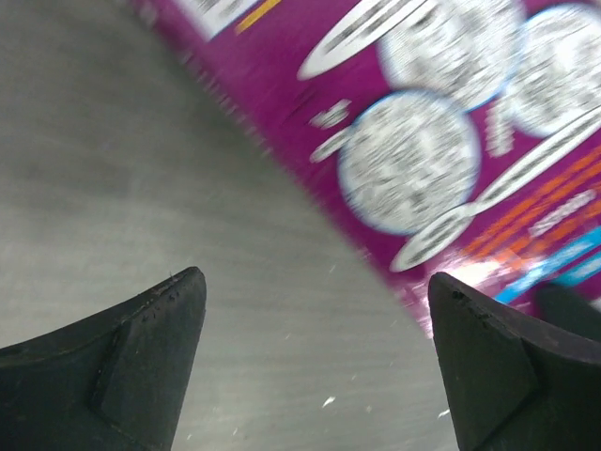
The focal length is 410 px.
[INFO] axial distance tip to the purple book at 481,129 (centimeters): 4.0
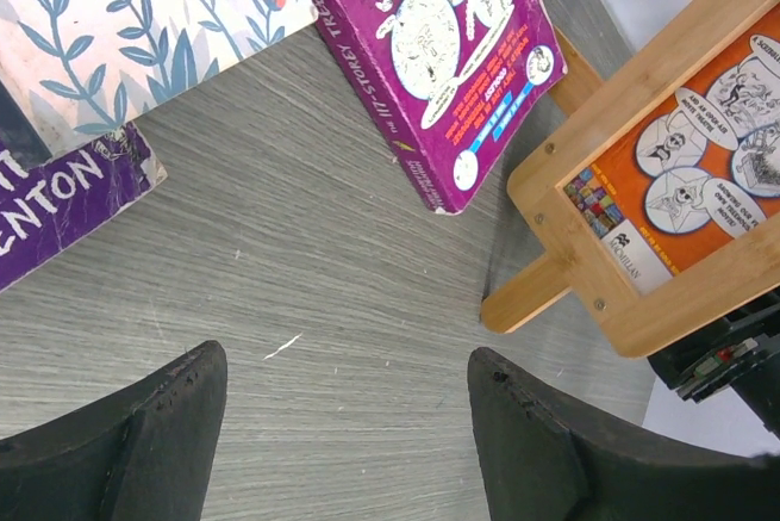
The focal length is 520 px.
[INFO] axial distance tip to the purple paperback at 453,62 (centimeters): 18.5
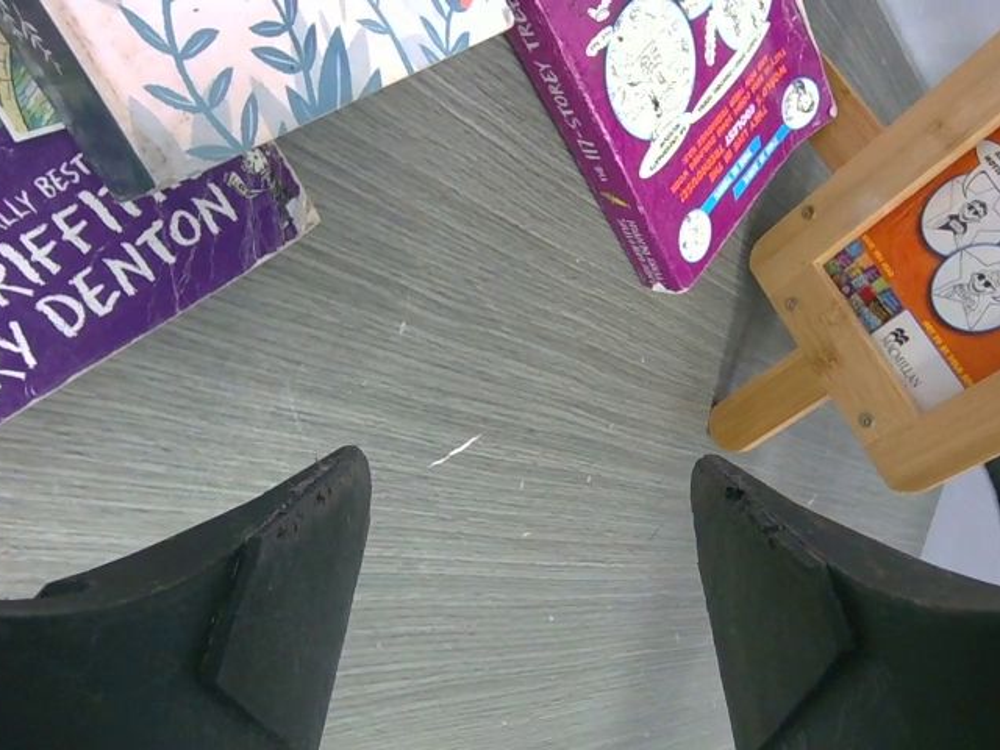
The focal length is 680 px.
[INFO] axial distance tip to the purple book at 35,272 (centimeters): 2.8
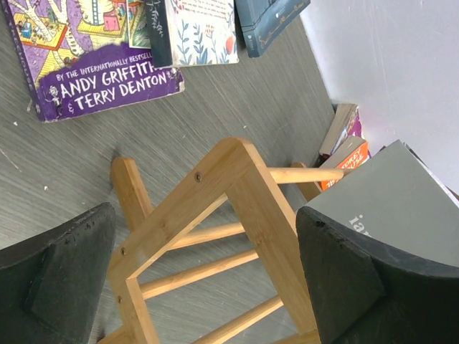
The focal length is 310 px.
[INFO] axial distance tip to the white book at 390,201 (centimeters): 11.8
